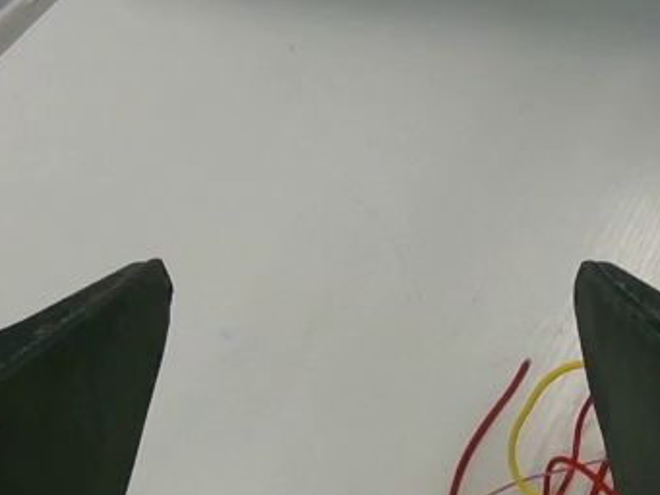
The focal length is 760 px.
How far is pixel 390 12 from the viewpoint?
0.47 metres

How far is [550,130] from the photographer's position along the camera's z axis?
1.309ft

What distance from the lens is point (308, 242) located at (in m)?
0.41

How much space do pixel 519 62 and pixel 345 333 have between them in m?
0.18

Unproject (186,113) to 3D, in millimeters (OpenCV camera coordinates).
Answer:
(-88, -84, 473)

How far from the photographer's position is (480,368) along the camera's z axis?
1.159ft

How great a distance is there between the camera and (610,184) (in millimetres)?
376

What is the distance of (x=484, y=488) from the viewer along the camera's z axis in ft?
1.08

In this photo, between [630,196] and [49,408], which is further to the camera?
[630,196]

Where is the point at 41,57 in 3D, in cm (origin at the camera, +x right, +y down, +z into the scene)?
(-19.8, -13.2, 53.1)

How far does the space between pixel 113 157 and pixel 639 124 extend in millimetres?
309

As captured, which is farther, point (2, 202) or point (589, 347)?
point (2, 202)

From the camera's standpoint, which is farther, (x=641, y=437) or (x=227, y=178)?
(x=227, y=178)

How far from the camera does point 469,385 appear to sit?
352mm

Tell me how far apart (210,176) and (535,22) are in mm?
213

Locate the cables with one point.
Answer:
[550, 492]

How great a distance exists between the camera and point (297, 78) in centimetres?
46.2

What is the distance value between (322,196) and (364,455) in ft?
0.47
